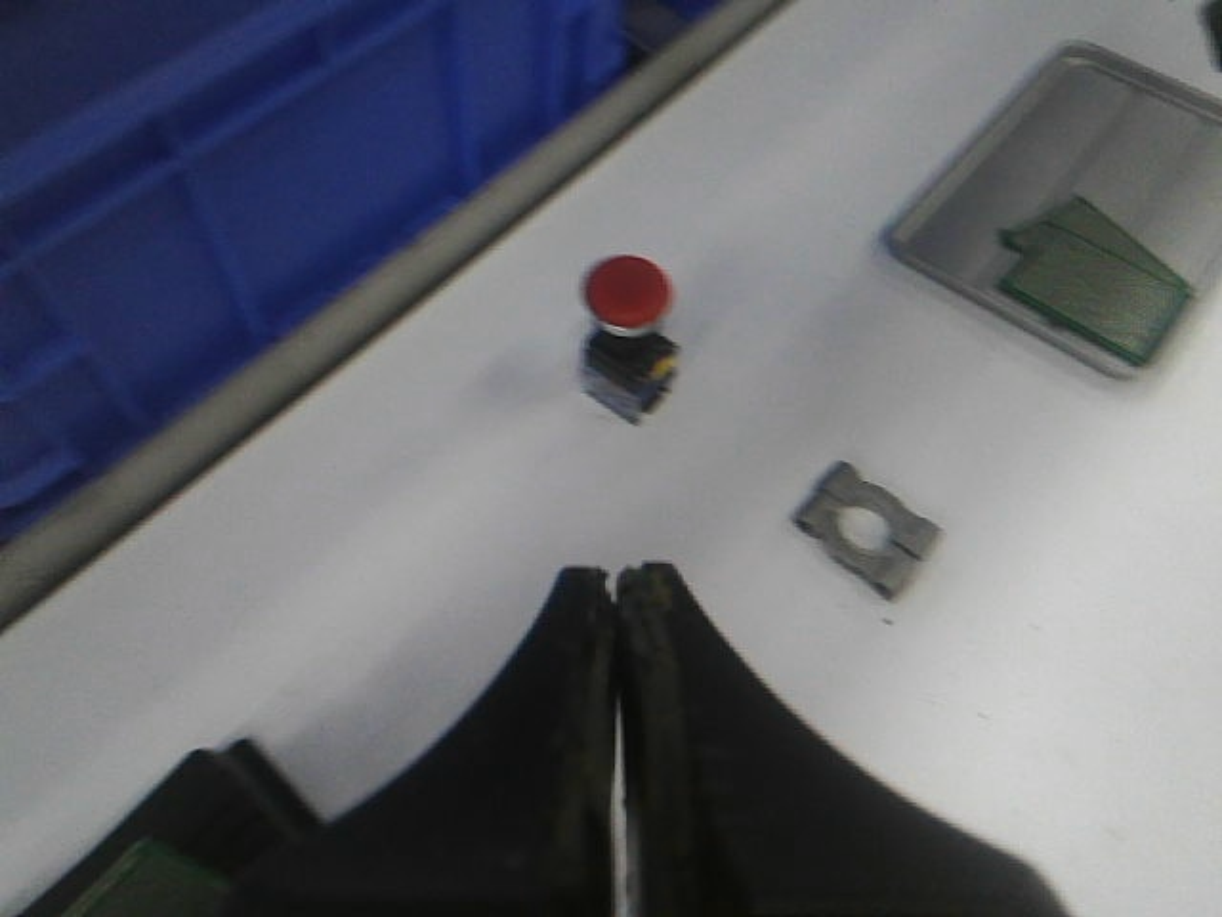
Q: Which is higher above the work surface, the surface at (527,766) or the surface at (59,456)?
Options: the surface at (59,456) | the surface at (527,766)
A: the surface at (527,766)
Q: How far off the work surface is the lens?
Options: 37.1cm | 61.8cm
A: 37.1cm
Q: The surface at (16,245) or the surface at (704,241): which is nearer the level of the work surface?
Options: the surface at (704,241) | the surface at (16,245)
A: the surface at (704,241)
